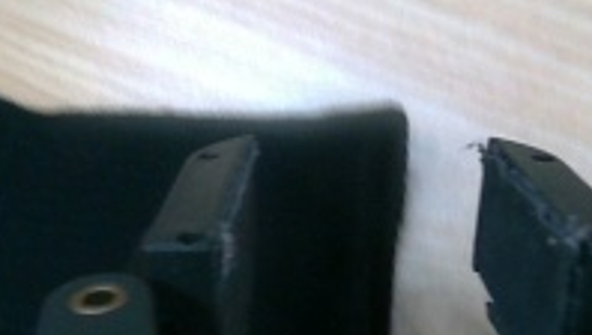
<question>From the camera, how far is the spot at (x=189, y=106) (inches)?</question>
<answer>~6.2 inches</answer>
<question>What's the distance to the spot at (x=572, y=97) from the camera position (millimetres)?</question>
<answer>~145 millimetres</answer>
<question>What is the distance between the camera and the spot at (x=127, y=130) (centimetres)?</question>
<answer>~15.3 centimetres</answer>
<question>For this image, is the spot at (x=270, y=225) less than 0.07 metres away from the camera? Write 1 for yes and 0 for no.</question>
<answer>0</answer>
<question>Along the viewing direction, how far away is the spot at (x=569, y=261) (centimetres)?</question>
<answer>~7.3 centimetres</answer>
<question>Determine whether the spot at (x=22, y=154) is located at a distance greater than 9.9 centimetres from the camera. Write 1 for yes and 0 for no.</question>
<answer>1</answer>
